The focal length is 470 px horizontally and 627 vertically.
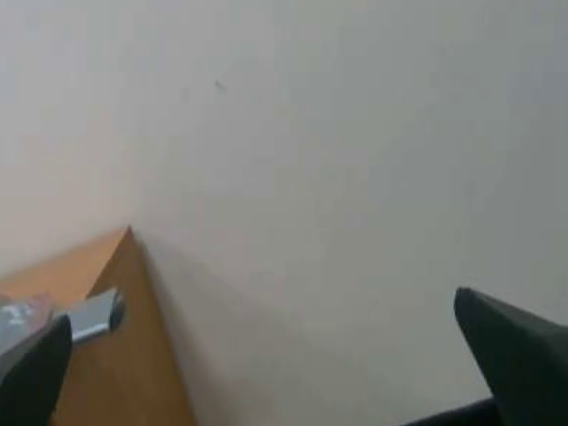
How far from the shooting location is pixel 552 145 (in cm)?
70.1

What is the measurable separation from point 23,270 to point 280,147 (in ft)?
1.387

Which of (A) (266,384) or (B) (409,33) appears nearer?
(B) (409,33)

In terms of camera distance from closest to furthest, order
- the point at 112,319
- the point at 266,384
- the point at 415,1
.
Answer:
the point at 112,319, the point at 415,1, the point at 266,384

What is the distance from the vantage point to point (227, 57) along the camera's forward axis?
0.654 meters

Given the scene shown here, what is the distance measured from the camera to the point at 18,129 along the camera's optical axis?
66.0 cm

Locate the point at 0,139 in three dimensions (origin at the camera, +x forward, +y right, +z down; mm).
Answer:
(662, -418, -83)

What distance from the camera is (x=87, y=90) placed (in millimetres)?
654

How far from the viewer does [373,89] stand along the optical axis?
0.674m

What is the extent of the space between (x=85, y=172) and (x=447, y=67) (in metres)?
0.518

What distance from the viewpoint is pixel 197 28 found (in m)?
0.644

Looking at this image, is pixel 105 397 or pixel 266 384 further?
pixel 266 384

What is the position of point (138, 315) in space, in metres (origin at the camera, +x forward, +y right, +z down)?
(0.642, -0.204, 0.107)

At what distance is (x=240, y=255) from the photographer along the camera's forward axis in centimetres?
72.2

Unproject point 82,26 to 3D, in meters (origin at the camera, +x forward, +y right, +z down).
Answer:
(0.635, -0.276, -0.191)

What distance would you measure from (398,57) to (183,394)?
0.501 m

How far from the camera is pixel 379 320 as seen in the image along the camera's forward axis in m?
0.757

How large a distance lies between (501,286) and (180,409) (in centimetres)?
51.3

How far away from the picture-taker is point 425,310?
75.6cm

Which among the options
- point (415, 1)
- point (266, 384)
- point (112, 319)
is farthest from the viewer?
point (266, 384)

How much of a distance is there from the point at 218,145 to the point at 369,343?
335 millimetres

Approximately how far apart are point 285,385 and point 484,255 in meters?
0.339
